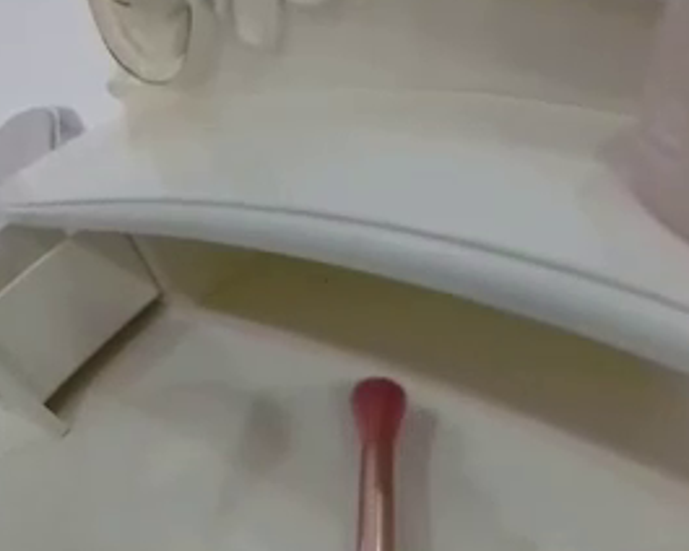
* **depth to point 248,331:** 207 millimetres
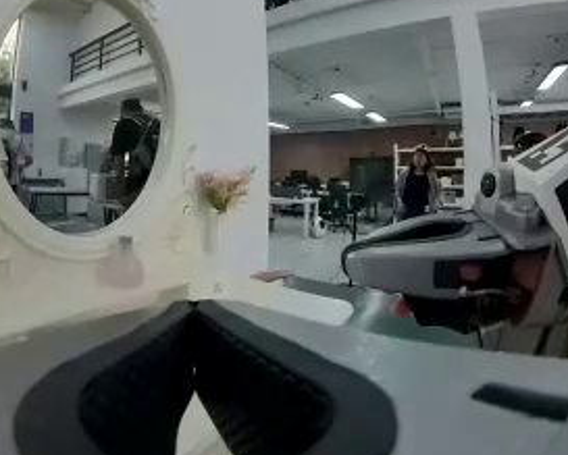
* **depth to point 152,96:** 736 millimetres
